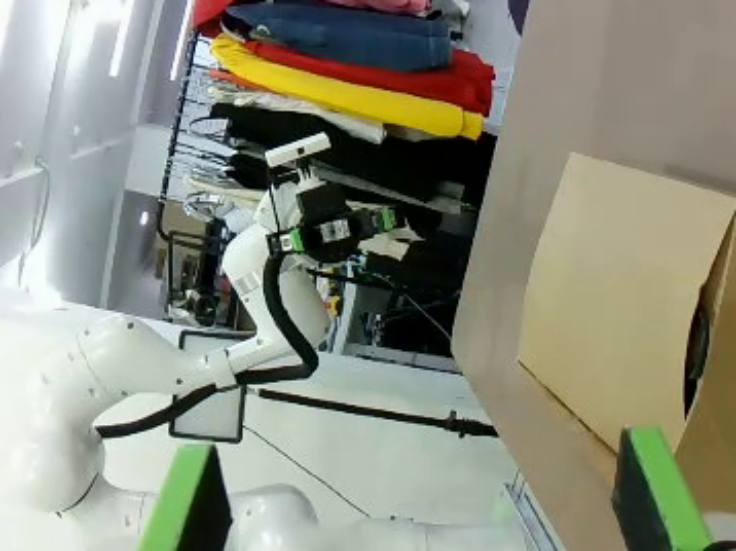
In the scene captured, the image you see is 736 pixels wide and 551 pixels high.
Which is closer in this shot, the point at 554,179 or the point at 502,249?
the point at 554,179

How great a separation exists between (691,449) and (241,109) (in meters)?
1.775

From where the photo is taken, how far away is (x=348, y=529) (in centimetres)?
94.9

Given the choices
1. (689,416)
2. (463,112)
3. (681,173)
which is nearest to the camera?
(689,416)

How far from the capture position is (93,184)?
5.373 m

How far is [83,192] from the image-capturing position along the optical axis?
514.5 cm

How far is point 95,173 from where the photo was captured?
17.482 ft

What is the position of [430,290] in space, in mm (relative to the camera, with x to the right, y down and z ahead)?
(196, 49, 2328)

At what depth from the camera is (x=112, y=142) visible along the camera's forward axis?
5.607 meters

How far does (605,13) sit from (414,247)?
1.527 metres

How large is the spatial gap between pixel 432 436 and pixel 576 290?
2.755 ft

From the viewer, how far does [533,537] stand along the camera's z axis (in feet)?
3.209

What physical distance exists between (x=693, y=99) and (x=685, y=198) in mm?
194

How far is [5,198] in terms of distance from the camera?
3657 millimetres

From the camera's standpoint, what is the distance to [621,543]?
1.771ft

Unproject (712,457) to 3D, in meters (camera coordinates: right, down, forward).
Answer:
(0.190, 0.104, 0.375)

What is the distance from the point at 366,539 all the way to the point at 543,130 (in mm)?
574

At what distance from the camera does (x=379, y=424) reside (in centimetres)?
130.2

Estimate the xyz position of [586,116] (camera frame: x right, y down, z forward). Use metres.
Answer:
(0.231, -0.168, 0.749)

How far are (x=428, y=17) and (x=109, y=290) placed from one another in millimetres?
5057

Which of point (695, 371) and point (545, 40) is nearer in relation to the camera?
point (695, 371)

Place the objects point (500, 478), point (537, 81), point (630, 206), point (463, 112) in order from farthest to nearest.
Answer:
point (463, 112) > point (500, 478) > point (537, 81) > point (630, 206)

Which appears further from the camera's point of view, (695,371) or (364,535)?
(364,535)
